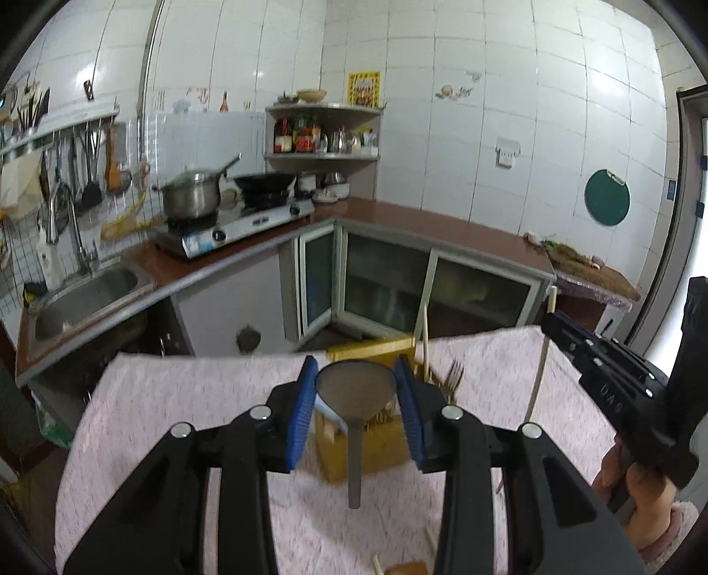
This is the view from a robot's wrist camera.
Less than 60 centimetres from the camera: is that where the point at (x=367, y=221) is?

no

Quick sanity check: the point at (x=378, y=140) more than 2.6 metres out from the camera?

no

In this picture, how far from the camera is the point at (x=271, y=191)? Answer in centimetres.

Estimated at 117.9 centimetres.

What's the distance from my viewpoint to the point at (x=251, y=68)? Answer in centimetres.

Somewhere near 110.5 centimetres.

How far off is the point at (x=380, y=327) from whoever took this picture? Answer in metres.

Its depth is about 1.567 metres.

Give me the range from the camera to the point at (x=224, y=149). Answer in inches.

I'd estimate 48.5 inches.

